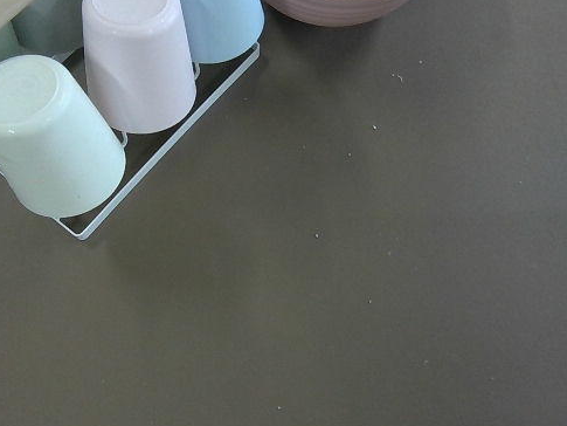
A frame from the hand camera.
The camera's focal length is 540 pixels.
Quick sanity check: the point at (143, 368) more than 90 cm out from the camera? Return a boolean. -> false
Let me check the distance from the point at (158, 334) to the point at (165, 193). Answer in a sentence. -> In the real scene, the point at (158, 334) and the point at (165, 193) are separated by 11.1 cm, point to point.
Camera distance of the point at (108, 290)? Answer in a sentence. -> The point at (108, 290) has a depth from the camera of 41.4 cm.
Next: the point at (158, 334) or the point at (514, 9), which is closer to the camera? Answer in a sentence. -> Out of the point at (158, 334) and the point at (514, 9), closest to the camera is the point at (158, 334).
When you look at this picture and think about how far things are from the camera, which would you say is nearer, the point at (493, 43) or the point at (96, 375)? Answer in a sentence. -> The point at (493, 43) and the point at (96, 375) differ in depth, and the closer of them is the point at (96, 375).
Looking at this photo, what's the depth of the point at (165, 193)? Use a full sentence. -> The camera's distance to the point at (165, 193) comes out to 44.0 cm.
